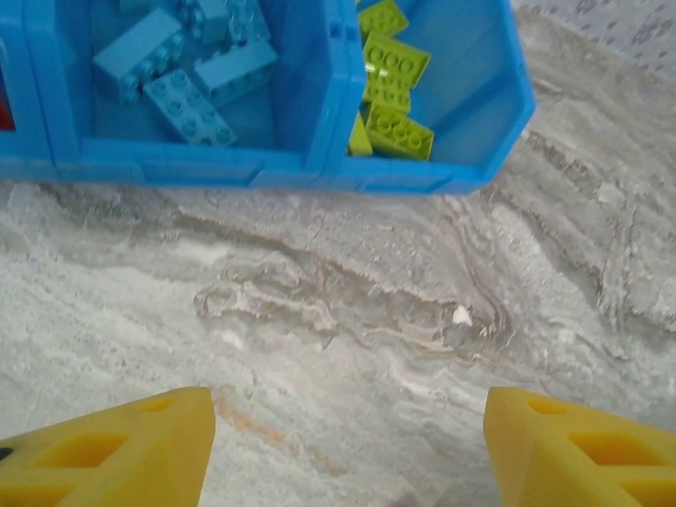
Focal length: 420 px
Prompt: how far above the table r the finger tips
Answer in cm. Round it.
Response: about 21 cm

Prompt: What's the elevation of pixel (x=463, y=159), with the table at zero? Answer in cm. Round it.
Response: about 4 cm

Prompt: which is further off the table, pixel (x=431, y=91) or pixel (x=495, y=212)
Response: pixel (x=431, y=91)

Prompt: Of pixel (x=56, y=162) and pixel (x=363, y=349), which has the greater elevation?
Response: pixel (x=56, y=162)

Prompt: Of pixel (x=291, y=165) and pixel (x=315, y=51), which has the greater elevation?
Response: pixel (x=315, y=51)

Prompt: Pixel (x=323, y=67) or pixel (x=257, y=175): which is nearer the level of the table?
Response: pixel (x=257, y=175)

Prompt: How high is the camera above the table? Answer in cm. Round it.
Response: about 30 cm

